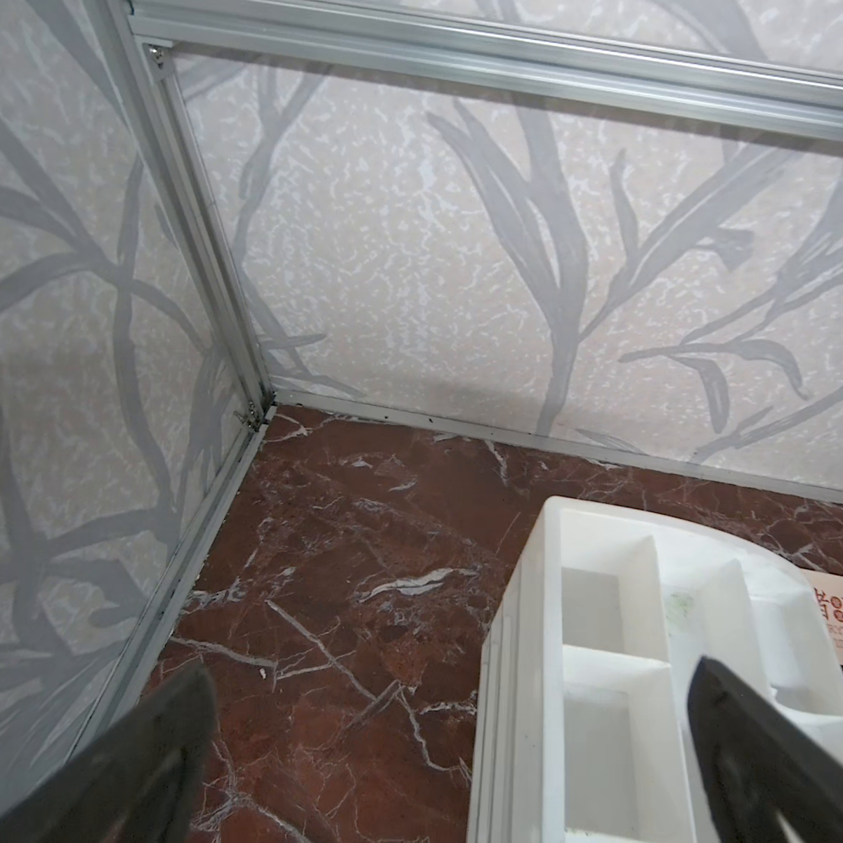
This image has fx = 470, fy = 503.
To center the gripper on the white drawer organizer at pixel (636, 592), go left or right?
Answer: right
How much more must the gripper move forward for its fingers to be level with the white drawer organizer?
Answer: 0.133 m
